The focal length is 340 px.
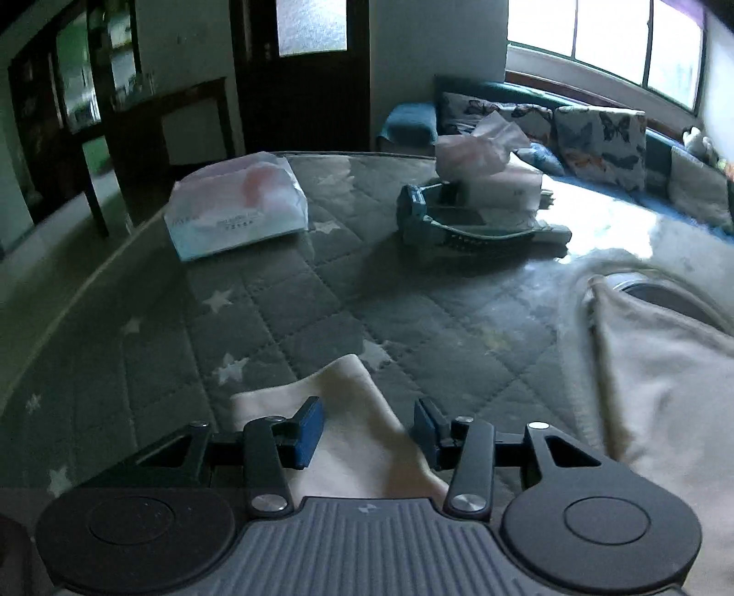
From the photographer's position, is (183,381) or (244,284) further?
(244,284)

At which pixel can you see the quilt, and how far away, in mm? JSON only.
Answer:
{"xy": [321, 298], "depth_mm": 241}

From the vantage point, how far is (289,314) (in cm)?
23.0

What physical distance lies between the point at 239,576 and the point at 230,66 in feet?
8.091

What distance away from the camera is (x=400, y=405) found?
0.180 metres

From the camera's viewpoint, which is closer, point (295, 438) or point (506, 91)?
point (295, 438)

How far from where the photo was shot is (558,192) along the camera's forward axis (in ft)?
1.320

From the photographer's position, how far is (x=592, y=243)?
1.011 feet

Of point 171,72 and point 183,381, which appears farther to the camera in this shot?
point 171,72

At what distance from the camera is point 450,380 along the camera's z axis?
192 mm

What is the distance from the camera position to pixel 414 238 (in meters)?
0.277

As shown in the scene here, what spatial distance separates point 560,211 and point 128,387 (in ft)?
1.542

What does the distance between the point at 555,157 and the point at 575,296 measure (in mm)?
1725

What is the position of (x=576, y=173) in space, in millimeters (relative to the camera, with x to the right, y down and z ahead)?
(1083, -775, 1415)

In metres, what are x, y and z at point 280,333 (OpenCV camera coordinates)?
(-0.058, 0.007, 0.218)

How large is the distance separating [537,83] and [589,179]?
2.681ft

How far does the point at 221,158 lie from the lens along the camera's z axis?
2.058m

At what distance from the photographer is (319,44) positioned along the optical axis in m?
1.725
